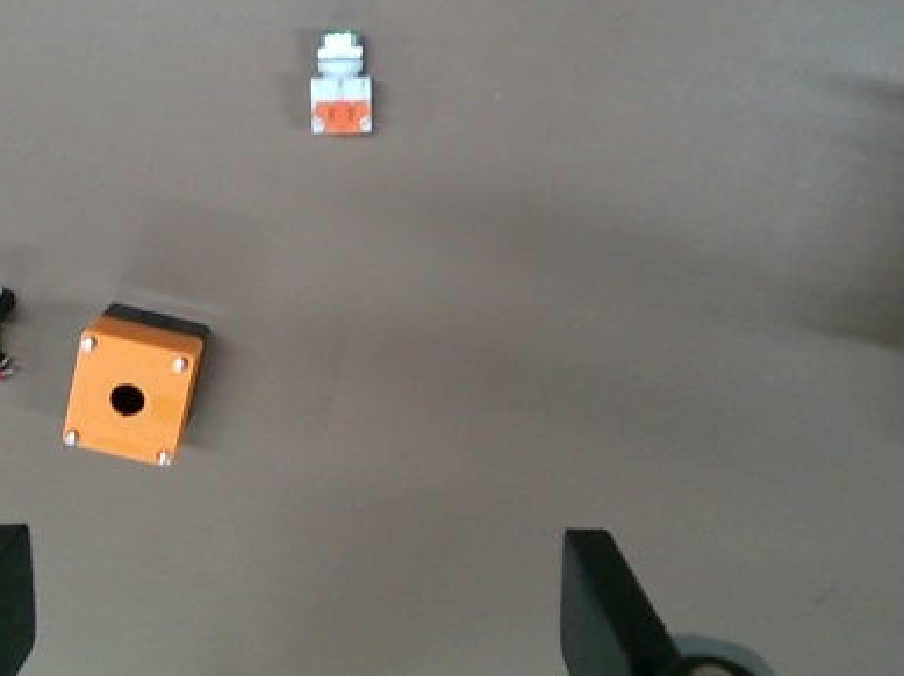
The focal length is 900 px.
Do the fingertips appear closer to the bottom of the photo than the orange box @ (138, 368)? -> Yes.
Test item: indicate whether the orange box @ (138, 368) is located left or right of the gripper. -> Left.
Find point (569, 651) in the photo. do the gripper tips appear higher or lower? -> Higher.
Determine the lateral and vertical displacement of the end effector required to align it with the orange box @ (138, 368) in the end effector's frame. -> Left: 124mm, then down: 52mm.
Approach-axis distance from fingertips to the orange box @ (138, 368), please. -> 390mm.
